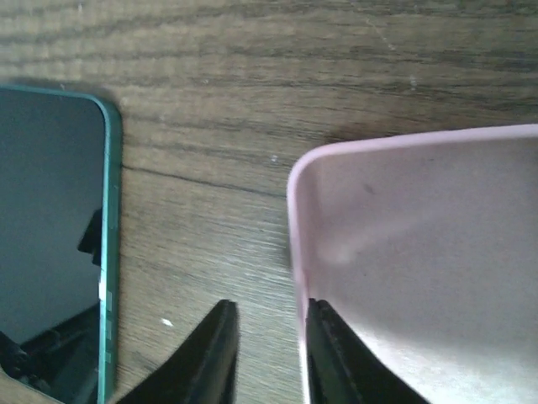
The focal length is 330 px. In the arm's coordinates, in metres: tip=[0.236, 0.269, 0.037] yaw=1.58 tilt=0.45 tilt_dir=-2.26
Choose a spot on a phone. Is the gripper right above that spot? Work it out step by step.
Phone: pixel (60, 135)
Where the gripper would land: (293, 292)
Error right in the image: about -0.097 m
Error up in the image: about 0.056 m
Image right, in the arm's axes = (cos(yaw), sin(yaw)) = (cos(1.58), sin(1.58)) = (-0.009, 1.000)
Image up, in the arm's axes = (-sin(yaw), cos(yaw)) = (-1.000, -0.009)
Move = error right * image right + error up * image up = -0.097 * (-0.009, 1.000) + 0.056 * (-1.000, -0.009) = (-0.055, -0.098) m
Target = tip + move = (0.236, 0.269) + (-0.055, -0.098) = (0.181, 0.171) m
Length of the move = sqrt((-0.055)^2 + (-0.098)^2) = 0.112 m
Lined up (within 0.02 m)? 0.112 >= 0.02, so no
